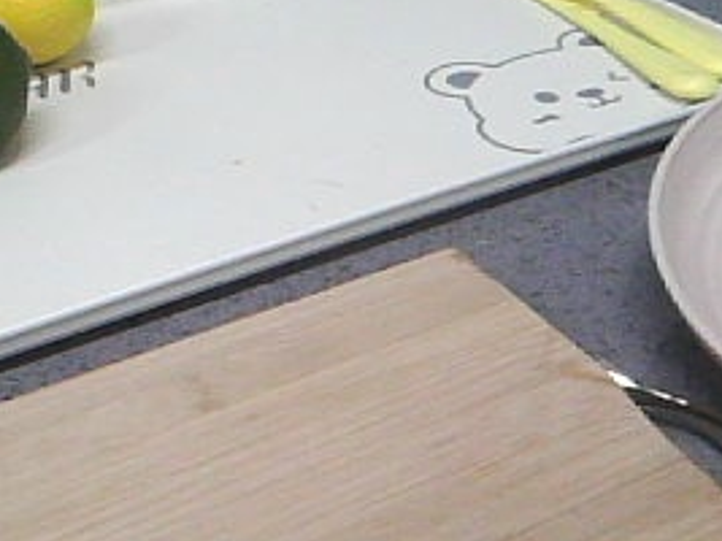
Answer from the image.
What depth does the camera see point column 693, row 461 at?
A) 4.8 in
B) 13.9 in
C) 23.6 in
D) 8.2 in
B
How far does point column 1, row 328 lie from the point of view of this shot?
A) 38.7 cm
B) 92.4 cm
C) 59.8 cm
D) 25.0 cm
A
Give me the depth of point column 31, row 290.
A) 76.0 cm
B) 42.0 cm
B
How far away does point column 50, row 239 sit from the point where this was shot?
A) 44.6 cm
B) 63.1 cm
A
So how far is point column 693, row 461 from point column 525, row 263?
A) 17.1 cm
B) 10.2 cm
B
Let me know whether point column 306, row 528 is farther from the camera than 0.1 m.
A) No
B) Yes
B
